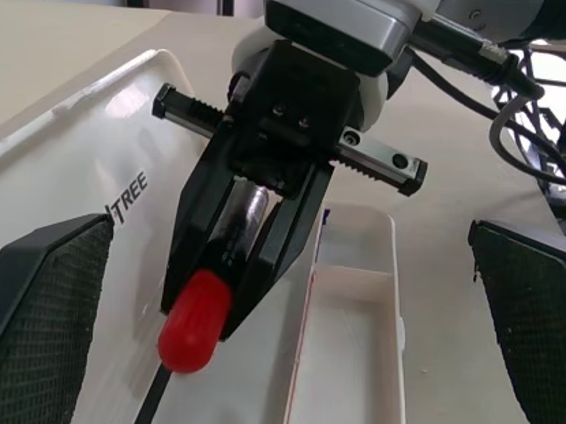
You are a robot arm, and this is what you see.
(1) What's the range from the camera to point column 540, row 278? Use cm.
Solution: Somewhere near 8.0 centimetres.
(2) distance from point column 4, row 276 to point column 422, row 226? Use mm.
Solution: It comes to 274 millimetres.
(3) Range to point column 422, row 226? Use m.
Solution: Its depth is about 0.317 metres.
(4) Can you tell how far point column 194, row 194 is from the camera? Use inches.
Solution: Roughly 7.0 inches from the viewpoint.
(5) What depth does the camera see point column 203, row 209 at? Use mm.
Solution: Estimated at 175 millimetres.
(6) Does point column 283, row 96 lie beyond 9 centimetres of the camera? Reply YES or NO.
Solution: YES.
